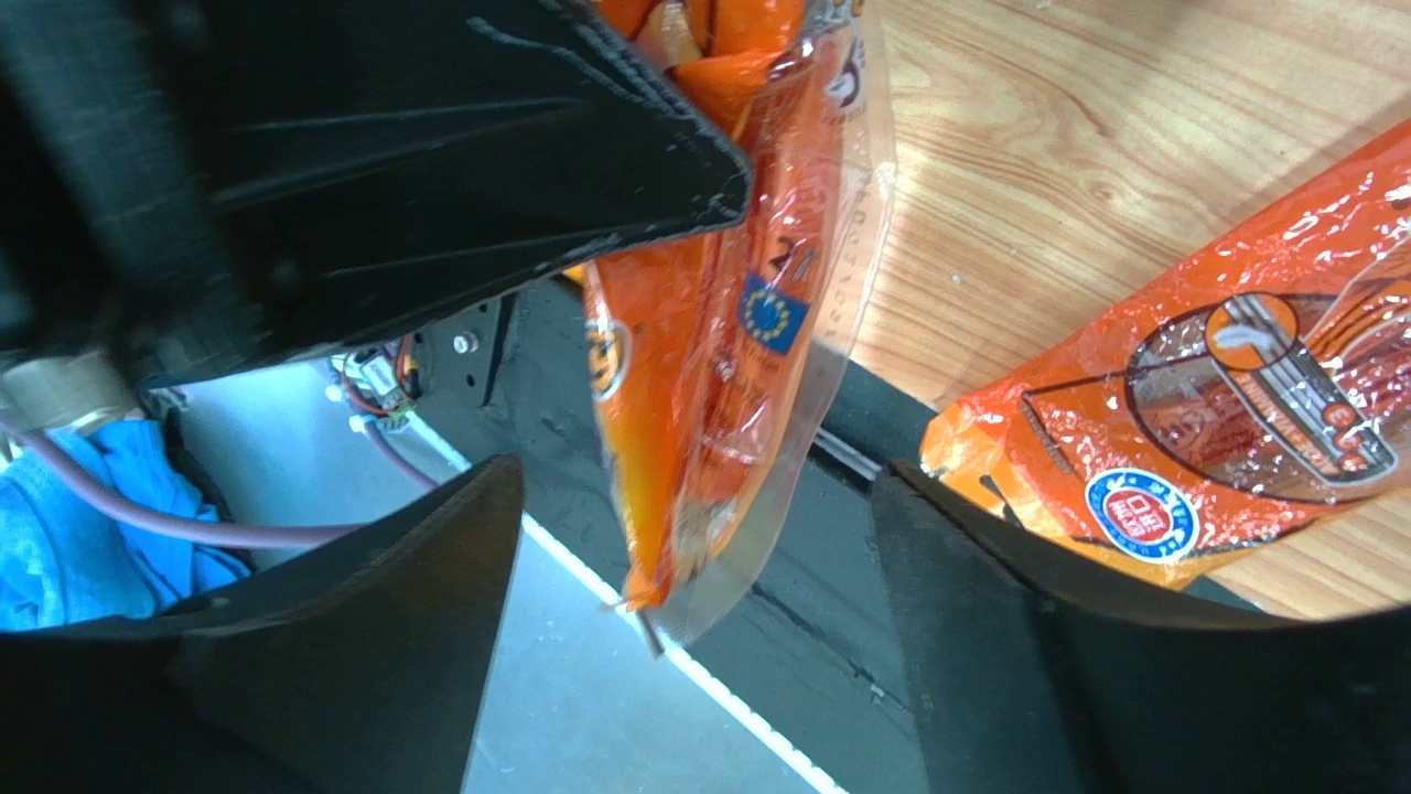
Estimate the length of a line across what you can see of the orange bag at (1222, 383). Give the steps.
True span ≈ 6.0 cm
Edges: (1157, 278), (1309, 522)
Apparent span = √((1309 - 1157)² + (522 - 278)²) = 287 px
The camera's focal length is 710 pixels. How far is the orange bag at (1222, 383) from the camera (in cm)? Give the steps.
Depth = focal length · true span / apparent span = 710 · 6.0 / 287 = 14.8 cm
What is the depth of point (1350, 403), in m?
0.140
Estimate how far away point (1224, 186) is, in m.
0.161
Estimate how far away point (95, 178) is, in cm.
6.9
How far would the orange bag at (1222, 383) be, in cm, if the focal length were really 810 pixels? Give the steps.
Depth = focal length · true span / apparent span = 810 · 6.0 / 287 = 16.9 cm
